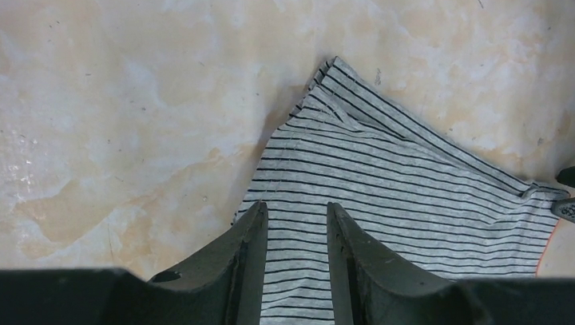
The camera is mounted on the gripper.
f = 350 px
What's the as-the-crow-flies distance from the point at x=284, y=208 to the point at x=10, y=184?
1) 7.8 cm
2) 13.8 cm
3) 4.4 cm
2)
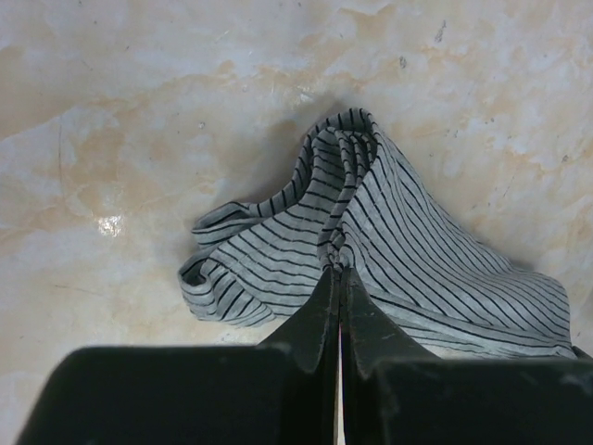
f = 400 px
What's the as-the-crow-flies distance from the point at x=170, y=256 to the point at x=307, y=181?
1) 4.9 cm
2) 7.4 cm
2)
